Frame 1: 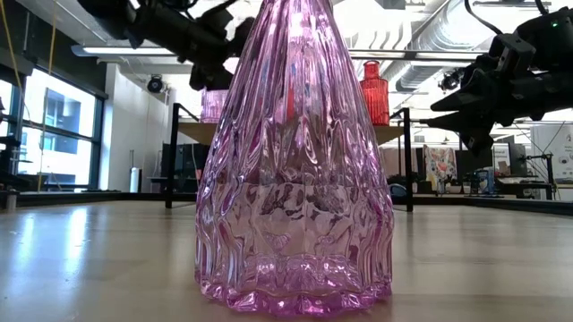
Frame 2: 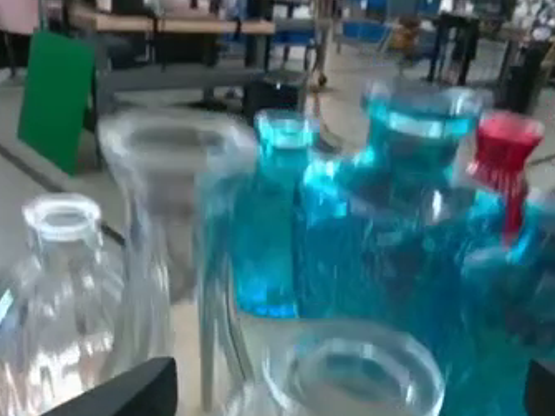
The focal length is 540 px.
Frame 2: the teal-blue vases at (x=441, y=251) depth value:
202 mm
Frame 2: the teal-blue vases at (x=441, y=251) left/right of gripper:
right
